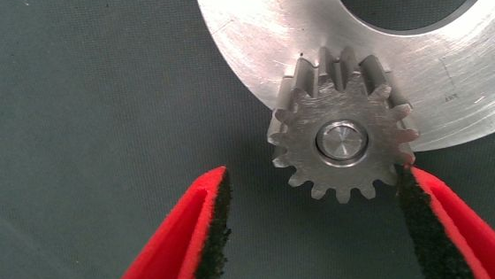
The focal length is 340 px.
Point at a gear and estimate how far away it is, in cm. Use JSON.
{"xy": [334, 130], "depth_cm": 9.1}
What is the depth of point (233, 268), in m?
0.164
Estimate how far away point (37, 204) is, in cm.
15.9
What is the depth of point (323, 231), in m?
0.151
